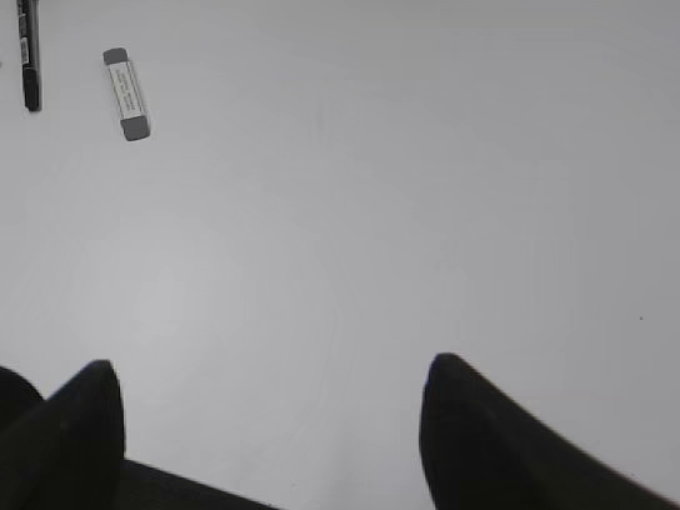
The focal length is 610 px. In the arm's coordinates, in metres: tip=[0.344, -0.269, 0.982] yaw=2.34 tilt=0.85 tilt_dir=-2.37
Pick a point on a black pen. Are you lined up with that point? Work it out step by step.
Black pen: pixel (28, 86)
Where the gripper would land if it went straight down: (269, 493)
Error right in the image ~ -0.150 m
Error up in the image ~ 0.241 m
Image right, in the arm's axes = (cos(yaw), sin(yaw)) = (cos(2.34), sin(2.34)) = (-0.696, 0.718)
Image up, in the arm's axes = (-sin(yaw), cos(yaw)) = (-0.718, -0.696)
Move = error right * image right + error up * image up = -0.150 * (-0.696, 0.718) + 0.241 * (-0.718, -0.696) = (-0.069, -0.275) m
Goal = tip + move = (0.344, -0.269) + (-0.069, -0.275) = (0.275, -0.544) m
Length of the move = sqrt((-0.069)**2 + (-0.275)**2) = 0.284 m
Lined up (within 0.02 m)? 0.284 >= 0.02, so no
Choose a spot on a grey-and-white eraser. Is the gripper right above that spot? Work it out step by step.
Grey-and-white eraser: pixel (134, 121)
Where the gripper would land if it went straight down: (269, 493)
Error right in the image ~ -0.081 m
Error up in the image ~ 0.215 m
Image right, in the arm's axes = (cos(yaw), sin(yaw)) = (cos(2.34), sin(2.34)) = (-0.696, 0.718)
Image up, in the arm's axes = (-sin(yaw), cos(yaw)) = (-0.718, -0.696)
Move = error right * image right + error up * image up = -0.081 * (-0.696, 0.718) + 0.215 * (-0.718, -0.696) = (-0.098, -0.208) m
Goal = tip + move = (0.344, -0.269) + (-0.098, -0.208) = (0.246, -0.477) m
Length of the move = sqrt((-0.098)**2 + (-0.208)**2) = 0.230 m
Lined up (within 0.02 m)? 0.230 >= 0.02, so no
